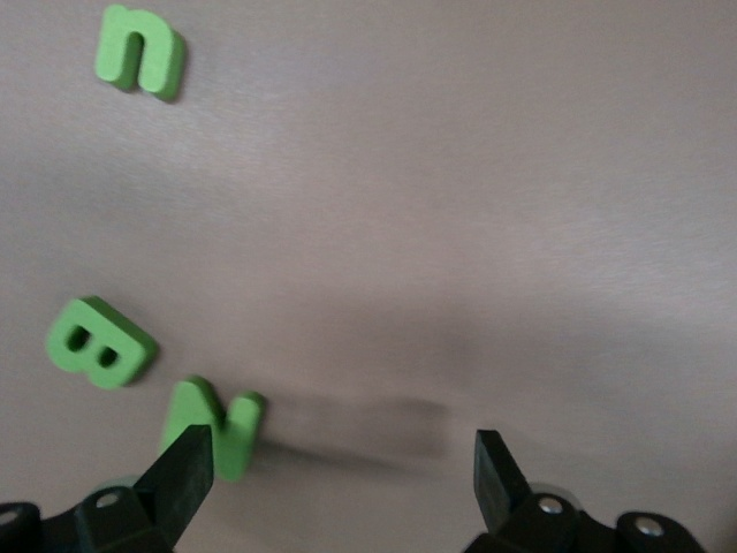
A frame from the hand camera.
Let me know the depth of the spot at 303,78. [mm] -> Approximately 149 millimeters
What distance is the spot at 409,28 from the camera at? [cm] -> Approximately 14.7 centimeters
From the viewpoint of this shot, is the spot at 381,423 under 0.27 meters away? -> Yep
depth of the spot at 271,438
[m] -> Approximately 0.163 meters
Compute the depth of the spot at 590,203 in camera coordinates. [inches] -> Approximately 6.0 inches
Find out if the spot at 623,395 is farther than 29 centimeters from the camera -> Nope
